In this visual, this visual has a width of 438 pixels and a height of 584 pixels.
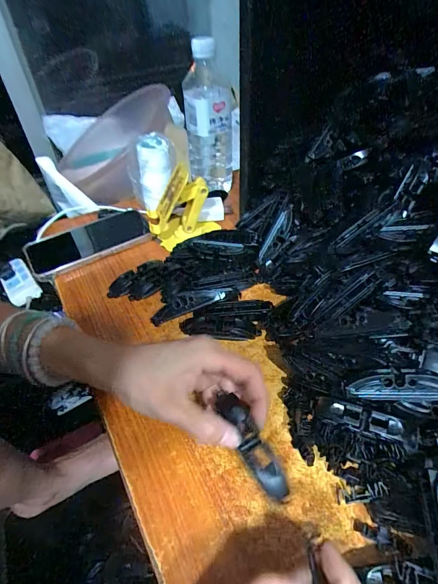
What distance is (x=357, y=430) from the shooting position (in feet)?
0.849

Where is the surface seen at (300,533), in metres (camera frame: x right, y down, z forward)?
(0.057, 0.168, 0.236)

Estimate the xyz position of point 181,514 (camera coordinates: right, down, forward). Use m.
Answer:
(-0.027, 0.162, 0.248)

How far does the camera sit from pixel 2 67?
3.169ft

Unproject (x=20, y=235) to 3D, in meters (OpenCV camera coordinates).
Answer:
(-0.657, -0.189, 1.133)

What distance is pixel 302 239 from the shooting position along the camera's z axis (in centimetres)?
39.3

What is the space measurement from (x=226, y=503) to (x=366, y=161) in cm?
39.0

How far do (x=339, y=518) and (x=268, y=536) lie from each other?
0.172 ft

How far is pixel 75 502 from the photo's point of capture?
636mm

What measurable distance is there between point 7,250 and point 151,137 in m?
0.928

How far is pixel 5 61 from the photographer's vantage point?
3.156ft

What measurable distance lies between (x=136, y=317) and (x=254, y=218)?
192 millimetres

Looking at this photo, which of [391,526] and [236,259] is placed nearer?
[391,526]

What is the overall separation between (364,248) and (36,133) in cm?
111.9

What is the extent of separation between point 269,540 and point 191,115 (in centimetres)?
49.4

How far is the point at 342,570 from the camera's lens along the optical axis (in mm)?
171

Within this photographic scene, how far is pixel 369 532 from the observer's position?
0.234 meters

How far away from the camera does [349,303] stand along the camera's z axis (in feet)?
1.075

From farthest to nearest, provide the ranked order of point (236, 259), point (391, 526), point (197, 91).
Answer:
point (197, 91) → point (236, 259) → point (391, 526)

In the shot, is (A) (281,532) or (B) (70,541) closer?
(A) (281,532)

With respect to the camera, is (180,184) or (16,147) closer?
(180,184)

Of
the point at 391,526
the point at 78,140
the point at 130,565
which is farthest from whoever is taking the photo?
the point at 78,140

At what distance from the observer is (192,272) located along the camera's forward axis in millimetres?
419
